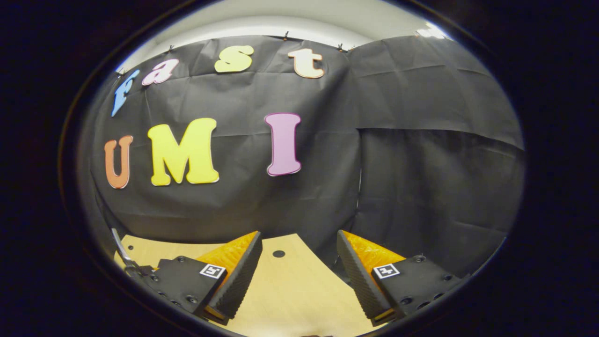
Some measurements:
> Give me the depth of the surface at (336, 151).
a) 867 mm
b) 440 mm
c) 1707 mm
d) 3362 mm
a) 867 mm
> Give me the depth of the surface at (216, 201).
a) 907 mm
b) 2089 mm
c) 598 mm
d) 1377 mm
c) 598 mm
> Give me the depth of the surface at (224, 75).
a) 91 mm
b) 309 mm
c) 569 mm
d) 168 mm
c) 569 mm
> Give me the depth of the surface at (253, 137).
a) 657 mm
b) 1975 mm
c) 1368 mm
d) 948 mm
a) 657 mm
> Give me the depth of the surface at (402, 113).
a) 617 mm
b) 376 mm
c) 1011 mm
a) 617 mm
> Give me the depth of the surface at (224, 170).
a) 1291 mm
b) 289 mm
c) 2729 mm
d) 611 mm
d) 611 mm
